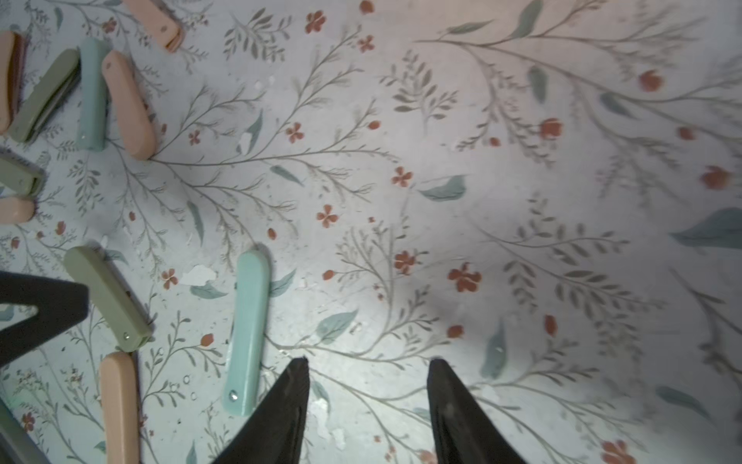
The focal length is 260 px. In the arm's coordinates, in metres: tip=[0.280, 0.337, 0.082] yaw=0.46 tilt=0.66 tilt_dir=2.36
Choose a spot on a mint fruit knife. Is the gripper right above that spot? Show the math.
Mint fruit knife: at (253, 268)
Going straight down, the gripper lands at: (395, 333)
Offset right in the image ≈ -0.094 m
Offset up in the image ≈ 0.036 m
Image right, in the arm's axes = (cos(yaw), sin(yaw)) = (cos(0.46), sin(0.46)) = (0.896, 0.444)
Image up, in the arm's axes = (-sin(yaw), cos(yaw)) = (-0.444, 0.896)
Move = offset right × image right + offset up × image up = -0.094 × (0.896, 0.444) + 0.036 × (-0.444, 0.896) = (-0.100, -0.009) m
New position = tip + move = (0.280, 0.337) + (-0.100, -0.009) = (0.180, 0.328) m
Length of the move = √((-0.100)² + (-0.009)²) = 0.100 m
Lined up (within 0.02 m)? 0.100 ≥ 0.02, so no
